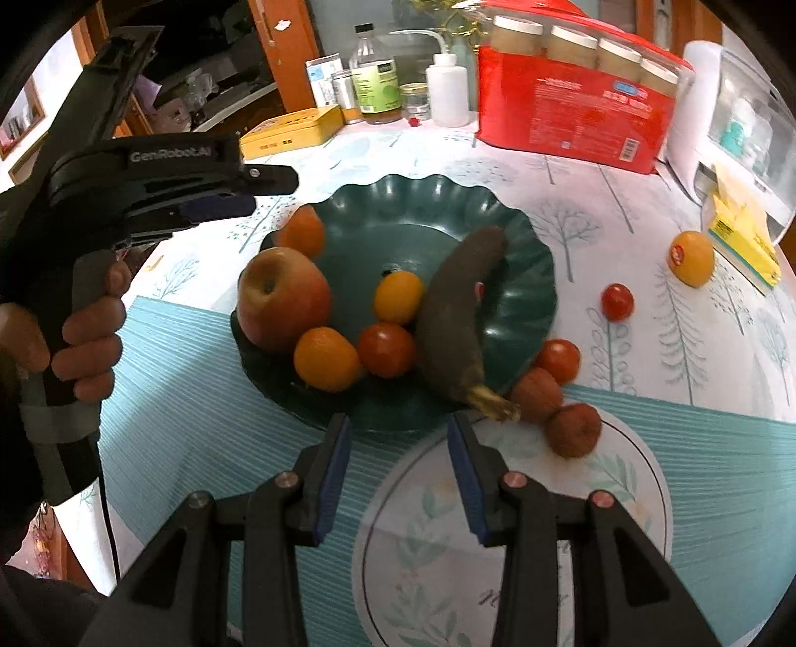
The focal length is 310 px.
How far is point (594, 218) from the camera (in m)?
0.248
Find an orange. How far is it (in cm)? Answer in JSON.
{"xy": [301, 234], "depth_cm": 21.2}
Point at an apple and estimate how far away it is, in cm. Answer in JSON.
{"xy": [282, 299], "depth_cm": 16.8}
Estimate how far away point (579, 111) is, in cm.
24.2
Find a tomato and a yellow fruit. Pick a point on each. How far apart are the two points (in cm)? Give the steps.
Tomato: pixel (387, 349), depth ≈ 17.1 cm
Yellow fruit: pixel (398, 296), depth ≈ 18.4 cm
Difference in the image plane ≈ 3.2 cm
Depth difference = 18.4 - 17.1 = 1.3 cm
Total distance = sqrt(difference in the image plane^2 + depth difference^2) = sqrt(3.2^2 + 1.3^2) = 3.5 cm
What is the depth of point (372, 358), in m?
0.172
